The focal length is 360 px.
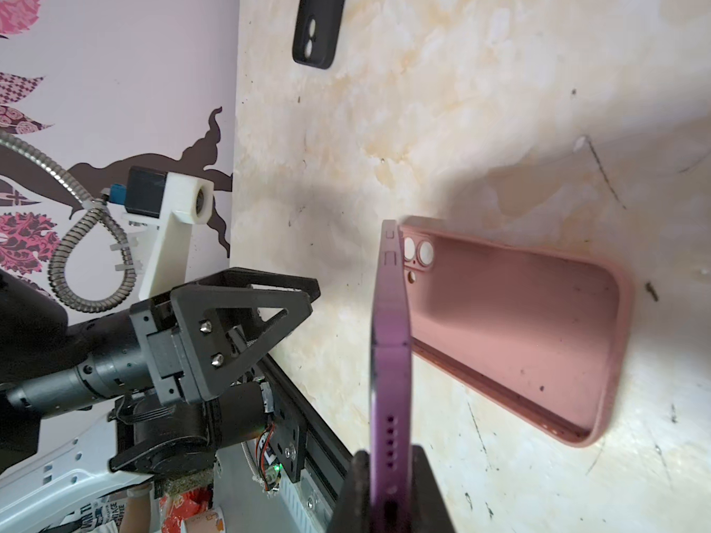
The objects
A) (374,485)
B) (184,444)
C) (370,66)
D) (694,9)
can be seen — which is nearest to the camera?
(374,485)

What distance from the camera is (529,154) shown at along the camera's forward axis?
0.16m

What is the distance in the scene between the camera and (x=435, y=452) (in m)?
0.22

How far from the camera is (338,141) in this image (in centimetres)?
31.9

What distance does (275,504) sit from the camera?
1.482 ft

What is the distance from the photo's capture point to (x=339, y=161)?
1.041 feet

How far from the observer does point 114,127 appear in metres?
0.59

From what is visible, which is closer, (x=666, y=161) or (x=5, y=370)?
(x=666, y=161)

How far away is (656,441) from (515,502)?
78 millimetres

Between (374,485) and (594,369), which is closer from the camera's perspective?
(374,485)

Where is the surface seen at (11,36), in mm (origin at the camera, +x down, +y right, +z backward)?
(-290, -458, -519)

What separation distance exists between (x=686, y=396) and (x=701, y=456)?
0.060ft

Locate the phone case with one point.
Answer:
(515, 321)

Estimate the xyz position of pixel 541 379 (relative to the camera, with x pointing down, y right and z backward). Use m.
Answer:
(0.049, 0.087, -0.159)

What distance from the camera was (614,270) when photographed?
0.13m

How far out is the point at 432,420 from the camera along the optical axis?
0.726 feet

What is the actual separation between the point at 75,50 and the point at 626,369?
740 millimetres

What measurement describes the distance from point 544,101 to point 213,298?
208mm
